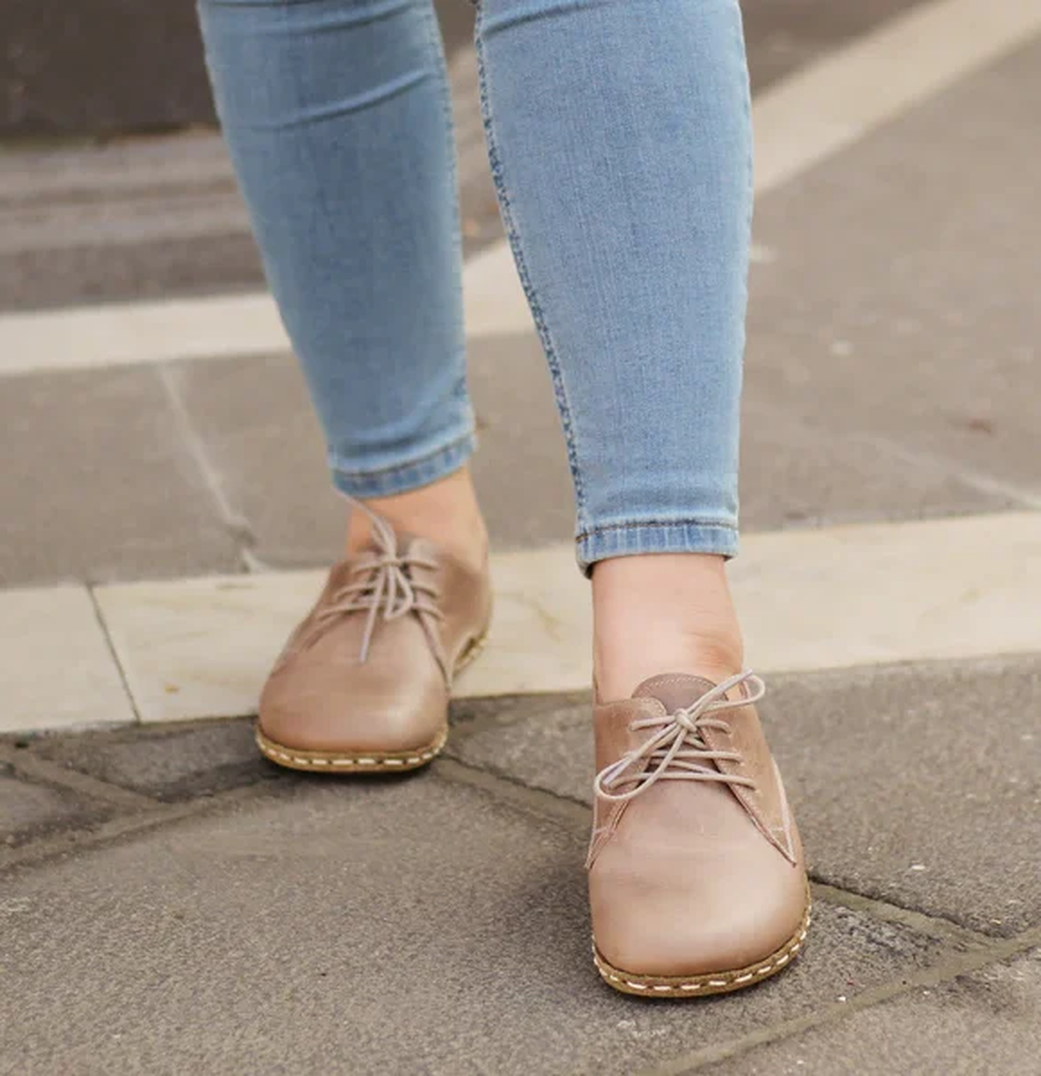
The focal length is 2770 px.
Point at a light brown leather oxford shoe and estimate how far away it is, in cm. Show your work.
Location: (691, 841)
Edge pixels: (681, 676), (699, 996)
Size in pixels = sqrt((699 - 681)**2 + (996 - 676)**2) = 321 px
Actual size ~ 15.6 cm
Distance from the camera = focal length * actual size / size in pixels = 2770 * 15.6 / 321 = 134.6 cm
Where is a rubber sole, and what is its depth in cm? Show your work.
Location: (365, 757)
Edge pixels: (277, 764), (487, 642)
Size in pixels = sqrt((487 - 277)**2 + (764 - 642)**2) = 243 px
Actual size ~ 13.7 cm
Distance from the camera = focal length * actual size / size in pixels = 2770 * 13.7 / 243 = 156.2 cm
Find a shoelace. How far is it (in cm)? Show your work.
Location: (681, 745)
Edge pixels: (603, 797), (765, 687)
Size in pixels = sqrt((765 - 603)**2 + (797 - 687)**2) = 196 px
Actual size ~ 9.6 cm
Distance from the camera = focal length * actual size / size in pixels = 2770 * 9.6 / 196 = 135.7 cm
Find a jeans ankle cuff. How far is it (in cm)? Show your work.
Location: (654, 540)
Edge pixels: (577, 546), (736, 535)
Size in pixels = sqrt((736 - 577)**2 + (546 - 535)**2) = 159 px
Actual size ~ 7.9 cm
Distance from the camera = focal length * actual size / size in pixels = 2770 * 7.9 / 159 = 137.6 cm
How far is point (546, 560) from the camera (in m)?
1.926
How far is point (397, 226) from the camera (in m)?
1.627
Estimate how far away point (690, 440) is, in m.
1.372
